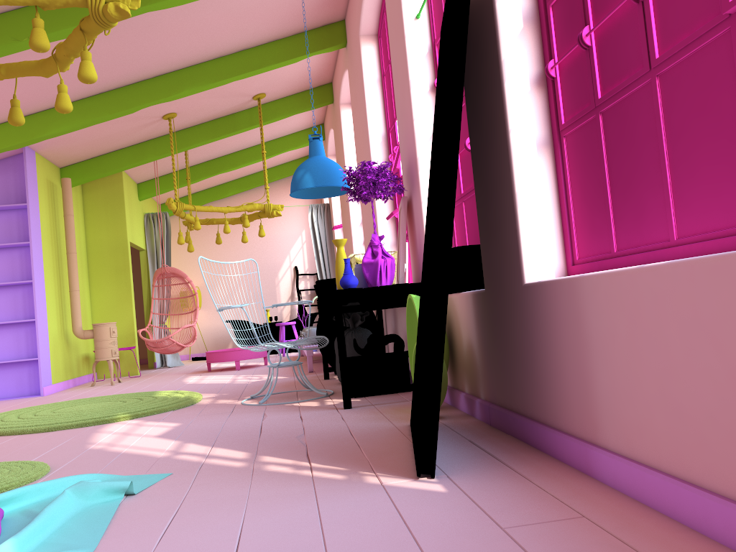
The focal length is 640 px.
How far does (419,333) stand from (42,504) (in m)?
1.84

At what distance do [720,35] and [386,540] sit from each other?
5.51 feet

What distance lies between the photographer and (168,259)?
11.4m

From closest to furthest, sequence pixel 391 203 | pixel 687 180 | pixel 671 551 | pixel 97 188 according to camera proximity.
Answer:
pixel 671 551
pixel 687 180
pixel 391 203
pixel 97 188

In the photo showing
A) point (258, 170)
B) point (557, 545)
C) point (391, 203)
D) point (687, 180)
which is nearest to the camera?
point (557, 545)

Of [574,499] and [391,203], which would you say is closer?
[574,499]

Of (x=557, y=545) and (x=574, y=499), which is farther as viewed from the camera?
(x=574, y=499)

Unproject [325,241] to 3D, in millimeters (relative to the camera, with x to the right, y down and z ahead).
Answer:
(-788, -765, 11746)

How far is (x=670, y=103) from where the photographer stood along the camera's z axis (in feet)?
6.53

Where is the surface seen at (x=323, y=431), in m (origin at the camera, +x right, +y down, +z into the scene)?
(-0.25, 0.83, 3.58)

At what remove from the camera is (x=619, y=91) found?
226cm

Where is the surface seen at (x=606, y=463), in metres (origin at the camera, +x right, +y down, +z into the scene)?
(0.78, 0.59, 2.10)

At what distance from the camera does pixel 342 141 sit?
8945 mm

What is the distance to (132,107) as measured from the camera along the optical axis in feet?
23.6

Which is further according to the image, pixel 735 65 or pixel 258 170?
pixel 258 170

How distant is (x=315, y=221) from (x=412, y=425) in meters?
8.81

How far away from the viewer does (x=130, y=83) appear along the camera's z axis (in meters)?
7.20

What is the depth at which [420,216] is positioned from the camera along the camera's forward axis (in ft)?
15.0

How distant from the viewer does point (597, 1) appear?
7.73 ft

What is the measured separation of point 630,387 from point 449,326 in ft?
6.89

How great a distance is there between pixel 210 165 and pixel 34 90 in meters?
4.77

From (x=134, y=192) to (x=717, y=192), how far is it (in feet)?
34.0

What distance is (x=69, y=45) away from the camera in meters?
3.70
